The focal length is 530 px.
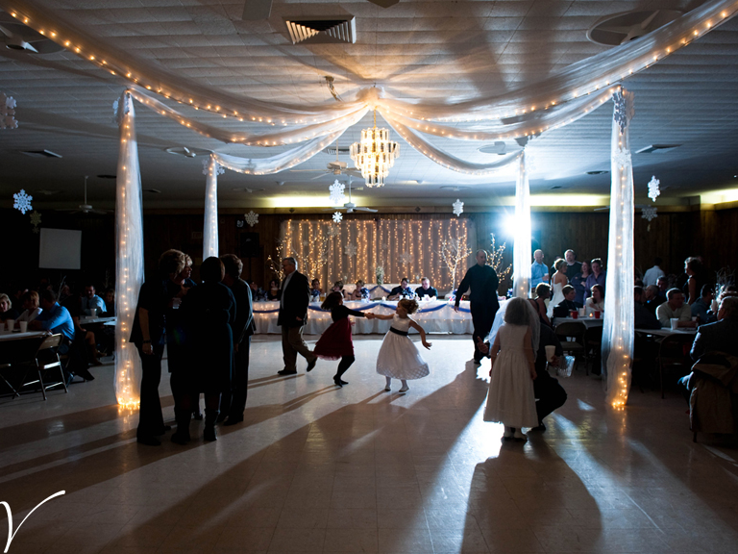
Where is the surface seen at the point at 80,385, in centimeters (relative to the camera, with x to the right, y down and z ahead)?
(-358, 134, 646)

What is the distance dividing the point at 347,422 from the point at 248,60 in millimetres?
3515

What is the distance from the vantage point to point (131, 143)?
16.6 ft

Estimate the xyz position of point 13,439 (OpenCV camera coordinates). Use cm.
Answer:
(-294, 134, 430)

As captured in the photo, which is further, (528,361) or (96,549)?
(528,361)

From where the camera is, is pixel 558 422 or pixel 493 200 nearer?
pixel 558 422

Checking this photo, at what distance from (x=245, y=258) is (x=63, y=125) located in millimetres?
8513

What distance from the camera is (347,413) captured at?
509 cm

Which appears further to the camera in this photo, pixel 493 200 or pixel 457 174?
pixel 493 200

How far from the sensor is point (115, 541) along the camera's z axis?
2683 millimetres

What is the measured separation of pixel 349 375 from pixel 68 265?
446 inches

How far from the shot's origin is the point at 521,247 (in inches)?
283

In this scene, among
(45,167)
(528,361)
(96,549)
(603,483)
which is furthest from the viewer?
(45,167)

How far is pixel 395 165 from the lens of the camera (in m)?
10.1

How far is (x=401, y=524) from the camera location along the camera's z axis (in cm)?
288

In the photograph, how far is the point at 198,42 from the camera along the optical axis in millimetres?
4616

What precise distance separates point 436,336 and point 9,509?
8.59 meters

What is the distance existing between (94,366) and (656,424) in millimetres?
7170

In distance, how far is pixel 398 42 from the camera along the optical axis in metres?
4.59

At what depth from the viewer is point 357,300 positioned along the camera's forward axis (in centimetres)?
1163

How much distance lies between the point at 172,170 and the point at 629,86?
27.1ft

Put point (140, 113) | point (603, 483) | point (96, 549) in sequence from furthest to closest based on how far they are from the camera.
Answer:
1. point (140, 113)
2. point (603, 483)
3. point (96, 549)

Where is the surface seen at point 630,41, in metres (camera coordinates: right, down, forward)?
(2.03, -1.82, 4.17)
